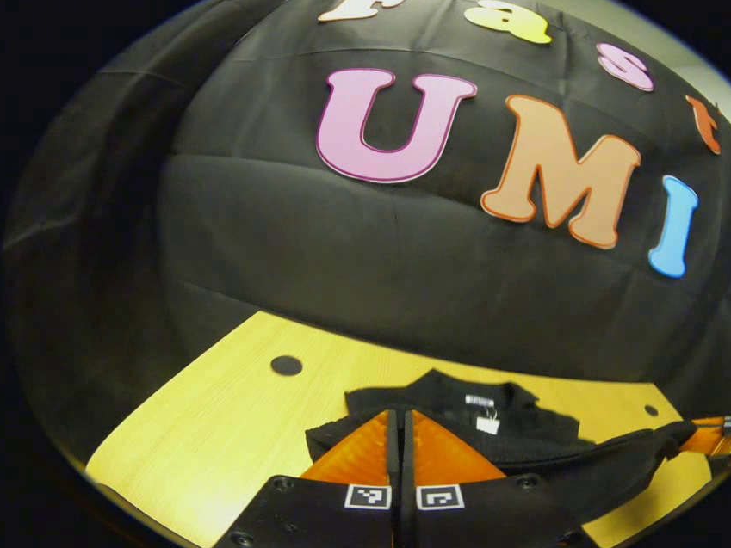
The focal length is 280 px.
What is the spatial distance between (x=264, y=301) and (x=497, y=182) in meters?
0.542

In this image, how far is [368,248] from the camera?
0.510m

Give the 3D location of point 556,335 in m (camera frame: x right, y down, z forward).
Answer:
(0.446, 0.166, 0.513)

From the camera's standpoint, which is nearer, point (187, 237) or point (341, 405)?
point (341, 405)

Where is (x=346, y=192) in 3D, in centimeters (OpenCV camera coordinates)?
(-3.8, -17.0, 48.1)

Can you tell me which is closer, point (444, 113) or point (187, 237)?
point (444, 113)

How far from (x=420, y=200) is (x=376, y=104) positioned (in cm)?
24.0

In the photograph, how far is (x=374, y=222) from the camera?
0.492 meters

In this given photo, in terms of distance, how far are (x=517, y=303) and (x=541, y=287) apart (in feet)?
0.212

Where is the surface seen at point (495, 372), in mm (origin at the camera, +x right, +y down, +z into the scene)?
(283, 251, 518)

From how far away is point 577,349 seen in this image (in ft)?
1.682

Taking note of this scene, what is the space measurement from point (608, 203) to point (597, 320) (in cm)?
32.9

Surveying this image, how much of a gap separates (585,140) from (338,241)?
22.45 inches

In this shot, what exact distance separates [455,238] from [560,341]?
39.5cm

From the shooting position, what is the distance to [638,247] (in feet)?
1.326

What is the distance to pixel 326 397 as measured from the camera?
35.0 centimetres

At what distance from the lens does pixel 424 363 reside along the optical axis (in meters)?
0.497

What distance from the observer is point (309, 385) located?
0.369 meters

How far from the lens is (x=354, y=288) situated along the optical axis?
537mm

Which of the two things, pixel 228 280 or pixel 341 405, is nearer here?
pixel 341 405

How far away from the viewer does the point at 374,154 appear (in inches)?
18.05
